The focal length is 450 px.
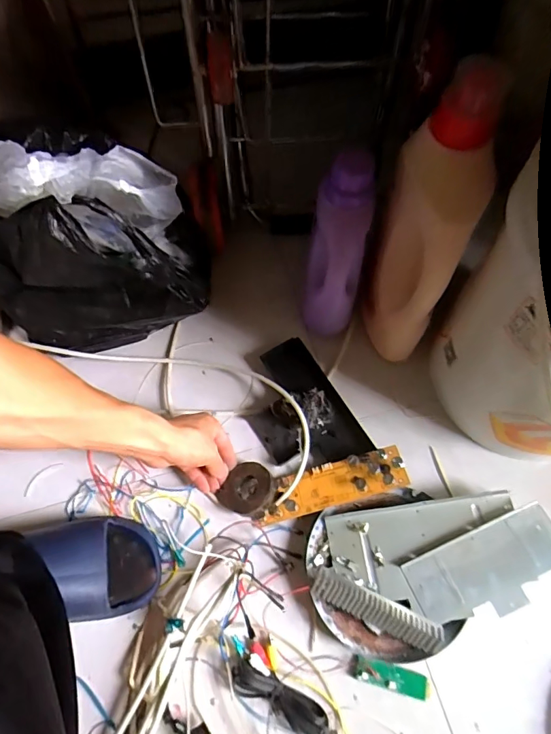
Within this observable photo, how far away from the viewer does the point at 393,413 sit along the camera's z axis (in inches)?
25.92

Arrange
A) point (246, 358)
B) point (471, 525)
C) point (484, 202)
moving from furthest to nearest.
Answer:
point (246, 358) → point (471, 525) → point (484, 202)

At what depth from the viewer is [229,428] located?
2.146 ft

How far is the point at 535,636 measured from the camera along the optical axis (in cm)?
53.5

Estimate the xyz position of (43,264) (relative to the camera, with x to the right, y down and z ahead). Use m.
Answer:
(-0.283, -0.125, 0.553)

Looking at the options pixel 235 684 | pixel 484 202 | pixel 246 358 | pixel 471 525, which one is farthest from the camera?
pixel 246 358

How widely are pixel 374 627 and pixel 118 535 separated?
12.84 inches

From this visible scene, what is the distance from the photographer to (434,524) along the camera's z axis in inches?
22.41

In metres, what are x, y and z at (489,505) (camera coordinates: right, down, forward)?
(0.266, 0.173, 0.563)

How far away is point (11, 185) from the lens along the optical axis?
40.7 centimetres

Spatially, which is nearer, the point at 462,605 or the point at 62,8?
the point at 462,605

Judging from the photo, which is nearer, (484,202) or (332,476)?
(484,202)

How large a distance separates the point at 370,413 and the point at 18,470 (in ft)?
1.632

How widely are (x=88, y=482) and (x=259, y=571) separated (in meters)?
0.256

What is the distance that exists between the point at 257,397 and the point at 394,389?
0.713ft

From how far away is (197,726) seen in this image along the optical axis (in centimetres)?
49.0

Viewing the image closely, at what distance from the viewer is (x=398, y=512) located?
1.878 feet

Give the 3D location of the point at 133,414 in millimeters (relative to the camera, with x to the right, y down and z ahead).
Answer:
(-145, 49, 464)

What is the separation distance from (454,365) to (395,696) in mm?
399

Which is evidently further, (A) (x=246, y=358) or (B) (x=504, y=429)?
(A) (x=246, y=358)

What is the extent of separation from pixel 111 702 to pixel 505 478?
557 mm

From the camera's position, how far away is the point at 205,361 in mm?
695

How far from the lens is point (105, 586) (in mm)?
512
